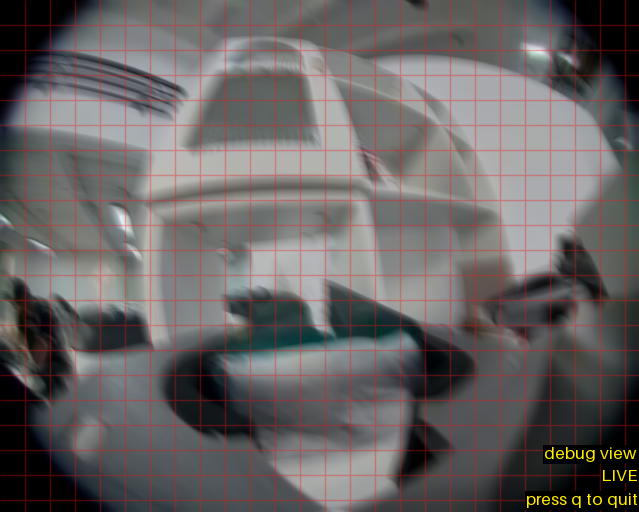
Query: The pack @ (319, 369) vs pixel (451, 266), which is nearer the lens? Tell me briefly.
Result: The pack @ (319, 369) is closer.
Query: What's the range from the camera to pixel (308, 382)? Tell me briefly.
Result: Maybe 0.058 m.
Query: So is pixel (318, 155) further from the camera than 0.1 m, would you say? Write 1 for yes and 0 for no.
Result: 1
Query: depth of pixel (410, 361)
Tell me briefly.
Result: 0.068 m, roughly.
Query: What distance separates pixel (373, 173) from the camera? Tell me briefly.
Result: Around 0.313 m.
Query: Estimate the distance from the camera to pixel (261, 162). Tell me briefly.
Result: Approximately 0.151 m.
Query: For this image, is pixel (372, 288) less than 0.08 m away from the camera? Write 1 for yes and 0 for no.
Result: 0
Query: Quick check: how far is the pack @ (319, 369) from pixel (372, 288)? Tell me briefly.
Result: They're about 0.140 m apart.
